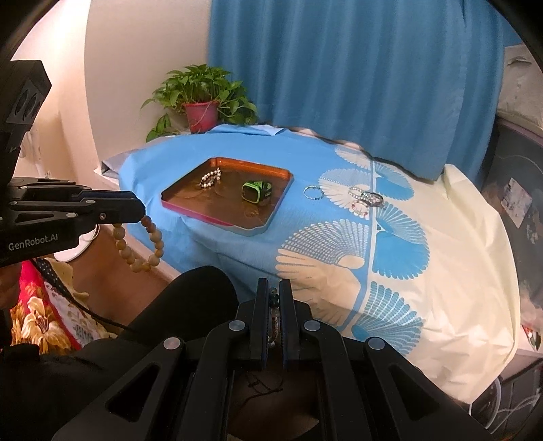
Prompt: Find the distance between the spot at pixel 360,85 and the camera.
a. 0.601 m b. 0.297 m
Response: a. 0.601 m

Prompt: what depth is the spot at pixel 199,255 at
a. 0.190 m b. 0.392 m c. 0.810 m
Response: b. 0.392 m

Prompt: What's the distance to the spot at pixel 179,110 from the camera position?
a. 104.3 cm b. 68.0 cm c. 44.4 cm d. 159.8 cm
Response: b. 68.0 cm

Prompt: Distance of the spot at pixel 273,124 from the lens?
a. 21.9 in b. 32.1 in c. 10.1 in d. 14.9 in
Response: b. 32.1 in

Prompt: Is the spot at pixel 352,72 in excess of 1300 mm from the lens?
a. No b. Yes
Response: a. No

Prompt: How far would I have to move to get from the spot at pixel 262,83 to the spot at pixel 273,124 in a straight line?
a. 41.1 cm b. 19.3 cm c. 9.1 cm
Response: b. 19.3 cm

